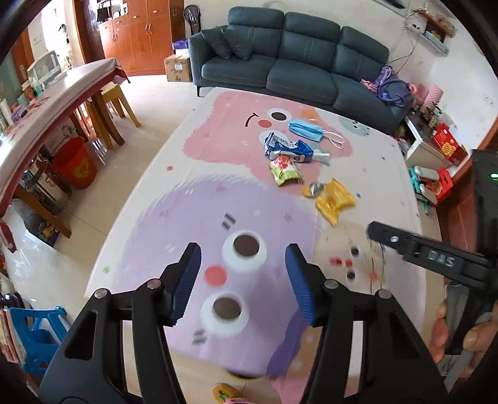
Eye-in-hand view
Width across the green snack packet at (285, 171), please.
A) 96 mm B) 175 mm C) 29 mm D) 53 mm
D
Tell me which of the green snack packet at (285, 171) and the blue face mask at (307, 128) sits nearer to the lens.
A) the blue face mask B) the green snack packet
B
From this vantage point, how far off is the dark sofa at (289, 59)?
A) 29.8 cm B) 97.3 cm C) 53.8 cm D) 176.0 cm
D
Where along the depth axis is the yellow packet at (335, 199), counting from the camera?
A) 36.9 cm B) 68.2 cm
A
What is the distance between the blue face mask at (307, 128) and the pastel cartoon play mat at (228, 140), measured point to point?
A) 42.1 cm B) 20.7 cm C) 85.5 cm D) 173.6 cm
B
